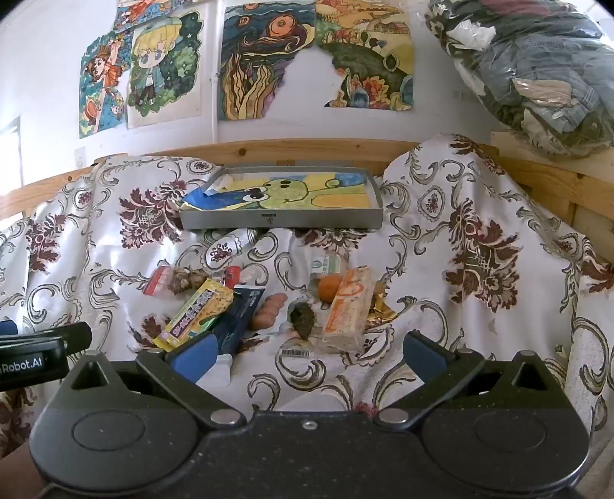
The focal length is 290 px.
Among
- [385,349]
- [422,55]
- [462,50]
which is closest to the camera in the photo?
[385,349]

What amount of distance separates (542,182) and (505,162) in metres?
0.16

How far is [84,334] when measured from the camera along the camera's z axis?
13.5 centimetres

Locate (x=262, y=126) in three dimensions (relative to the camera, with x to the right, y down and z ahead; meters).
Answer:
(-0.127, -0.367, 0.695)

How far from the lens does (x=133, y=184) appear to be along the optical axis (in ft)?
1.62

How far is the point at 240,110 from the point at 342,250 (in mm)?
518

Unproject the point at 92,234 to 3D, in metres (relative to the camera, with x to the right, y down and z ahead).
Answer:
(-0.356, -0.049, 0.367)

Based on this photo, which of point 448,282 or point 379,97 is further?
point 379,97

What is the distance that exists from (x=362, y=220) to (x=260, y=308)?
0.707 ft

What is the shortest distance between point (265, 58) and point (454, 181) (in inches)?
22.87

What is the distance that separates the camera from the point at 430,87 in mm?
627

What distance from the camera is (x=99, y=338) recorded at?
24.7cm

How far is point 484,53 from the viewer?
0.36 meters

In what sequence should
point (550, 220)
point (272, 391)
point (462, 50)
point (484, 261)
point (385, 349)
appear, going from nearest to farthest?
point (272, 391) < point (385, 349) < point (484, 261) < point (550, 220) < point (462, 50)

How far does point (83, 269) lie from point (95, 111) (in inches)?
28.91

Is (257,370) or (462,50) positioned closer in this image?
(257,370)

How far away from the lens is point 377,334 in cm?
28.2

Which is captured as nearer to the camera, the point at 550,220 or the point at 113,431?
the point at 113,431

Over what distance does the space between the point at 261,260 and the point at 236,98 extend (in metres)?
0.52

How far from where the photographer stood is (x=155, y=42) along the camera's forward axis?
57.5 cm

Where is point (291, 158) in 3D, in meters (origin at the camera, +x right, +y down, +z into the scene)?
(-0.046, -0.257, 0.666)

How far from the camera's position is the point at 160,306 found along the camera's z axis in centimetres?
34.7

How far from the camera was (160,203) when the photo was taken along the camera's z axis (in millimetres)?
495
